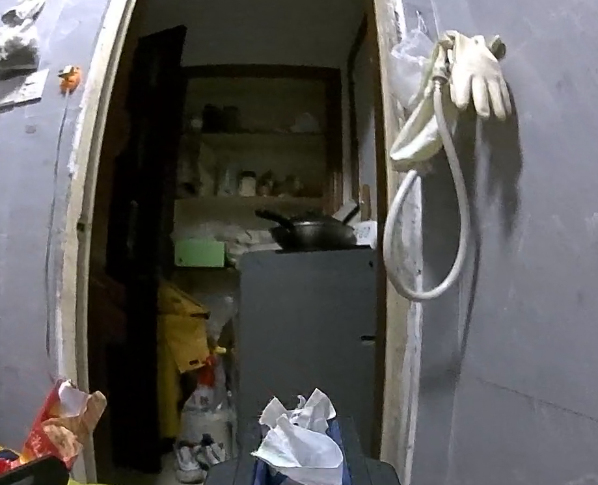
Distance from pixel (464, 348) to pixel (486, 379) (m)?

0.108 m

is pixel (354, 90) more distant from the lens than pixel (36, 458)
(Y/N)

Y

Of pixel (314, 15) and pixel (64, 353), which one is farther from the camera?

pixel (314, 15)

What's the camera depth reading for pixel (486, 379) (m)?

0.650 m

Between pixel (354, 90) and pixel (64, 353), how far is it (m)?

1.845 m

Taking depth into account, what's the distance between pixel (314, 15) and pixel (421, 111) (m)?

1.395 m

